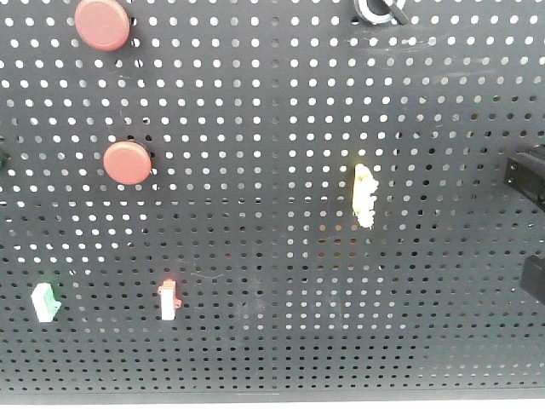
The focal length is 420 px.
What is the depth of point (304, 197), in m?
0.40
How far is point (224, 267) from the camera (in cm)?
43.3
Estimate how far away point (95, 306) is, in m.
0.45
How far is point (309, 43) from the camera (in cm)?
33.9
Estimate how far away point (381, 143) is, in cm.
37.6
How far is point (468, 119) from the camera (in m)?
0.37
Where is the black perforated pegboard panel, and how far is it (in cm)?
(257, 120), 36.6 cm
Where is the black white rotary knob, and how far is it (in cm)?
(370, 16), 31.8 cm
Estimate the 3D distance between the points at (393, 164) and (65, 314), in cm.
37.8
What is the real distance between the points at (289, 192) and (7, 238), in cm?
28.0
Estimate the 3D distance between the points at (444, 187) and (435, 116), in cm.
7.2
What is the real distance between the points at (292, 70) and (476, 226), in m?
0.24
